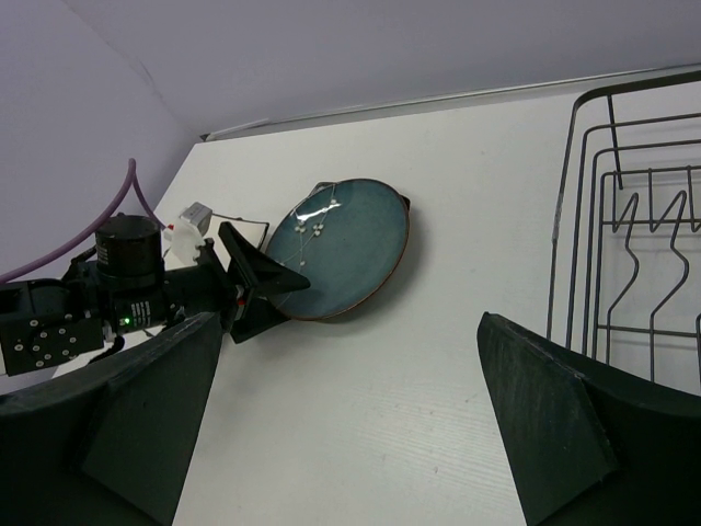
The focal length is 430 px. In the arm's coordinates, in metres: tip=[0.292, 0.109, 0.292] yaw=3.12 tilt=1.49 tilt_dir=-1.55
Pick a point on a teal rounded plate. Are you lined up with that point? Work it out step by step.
Teal rounded plate: at (344, 236)
Where the gripper would land, going straight down: (505, 468)
Gap right in the image ≈ -0.144 m
Gap up in the image ≈ 0.288 m
Image right, in the arm's axes = (cos(yaw), sin(yaw)) = (cos(3.12), sin(3.12)) = (-1.000, 0.022)
Image up, in the arm's axes = (-sin(yaw), cos(yaw)) = (-0.022, -1.000)
Move = gap right × image right + gap up × image up = -0.144 × (-1.000, 0.022) + 0.288 × (-0.022, -1.000) = (0.138, -0.291) m
Target = tip + move = (0.292, 0.109) + (0.138, -0.291) = (0.430, -0.182) m
Length of the move = √(0.138² + (-0.291)²) = 0.322 m
Lined up (within 0.02 m)? 0.322 ≥ 0.02, so no
